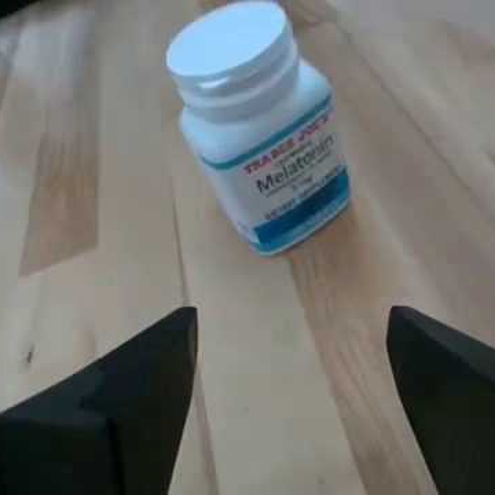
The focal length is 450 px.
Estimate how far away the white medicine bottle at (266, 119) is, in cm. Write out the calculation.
Real size ~ 5.0 cm
Edges: (199, 158), (329, 84)
Size in pixels = sqrt((329 - 199)**2 + (158 - 84)**2) = 150 px
Depth = focal length * real size / size in pixels = 450 * 5.0 / 150 = 15.0 cm
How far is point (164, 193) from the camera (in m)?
0.234
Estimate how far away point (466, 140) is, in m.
0.192
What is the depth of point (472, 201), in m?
0.174
